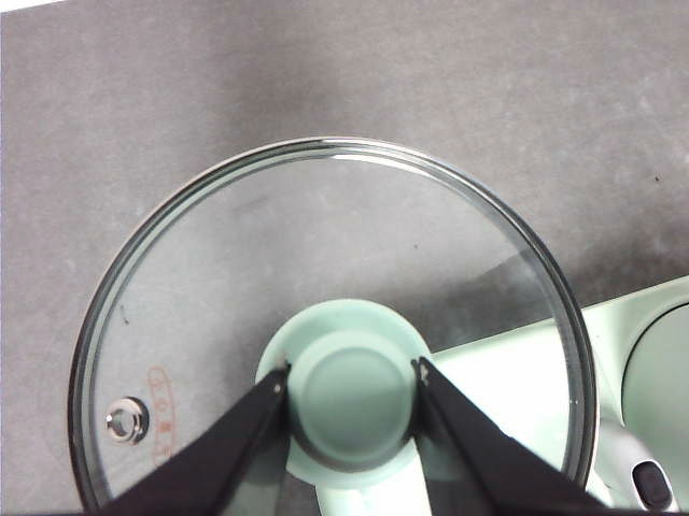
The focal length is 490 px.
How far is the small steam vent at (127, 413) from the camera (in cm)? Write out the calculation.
Actual size ~ 1.3 cm
Endpoints: (127, 397), (127, 442)
Size in pixels = 442 - 397 = 45 px
Depth = focal length * actual size / size in pixels = 490 * 1.3 / 45 = 14.2 cm
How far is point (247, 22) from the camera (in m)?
0.434
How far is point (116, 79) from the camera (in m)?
0.412
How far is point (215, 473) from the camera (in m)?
0.075
